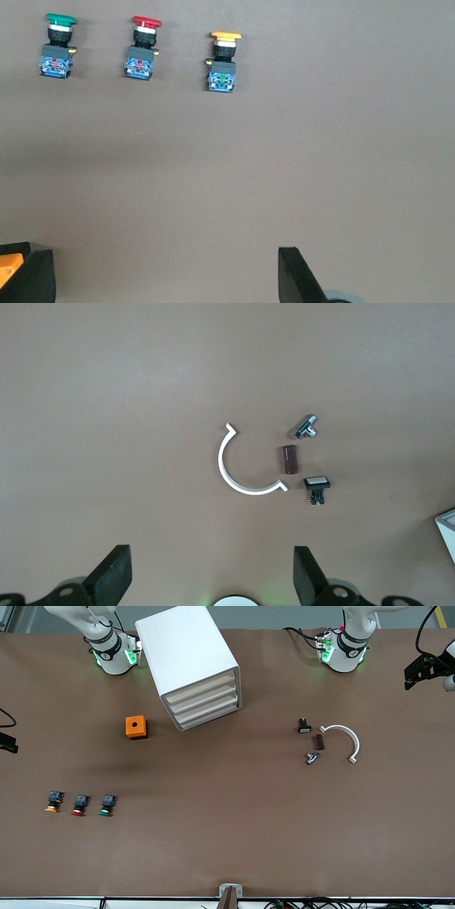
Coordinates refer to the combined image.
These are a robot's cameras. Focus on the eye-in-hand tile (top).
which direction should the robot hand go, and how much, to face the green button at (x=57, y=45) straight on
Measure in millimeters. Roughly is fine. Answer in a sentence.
You'd go 154 millimetres to the left and 112 millimetres up.
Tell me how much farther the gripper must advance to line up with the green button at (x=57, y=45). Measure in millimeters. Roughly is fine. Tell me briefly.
Still 328 millimetres.
